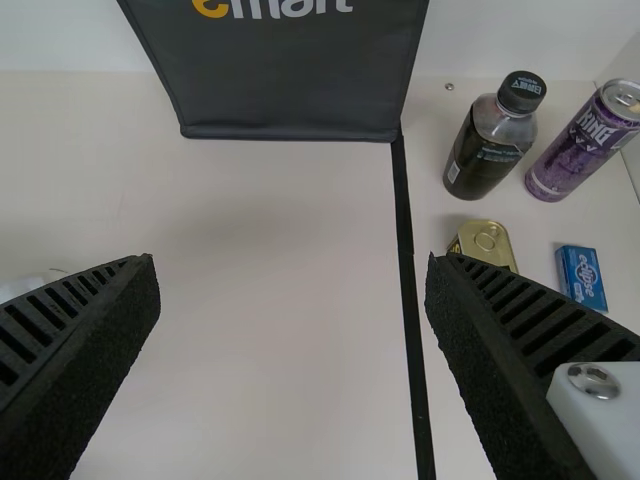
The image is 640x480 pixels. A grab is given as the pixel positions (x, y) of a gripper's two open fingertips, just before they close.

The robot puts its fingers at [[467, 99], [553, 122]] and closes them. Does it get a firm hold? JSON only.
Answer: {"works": true}

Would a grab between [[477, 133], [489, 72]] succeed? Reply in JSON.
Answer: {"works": false, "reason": "slips"}

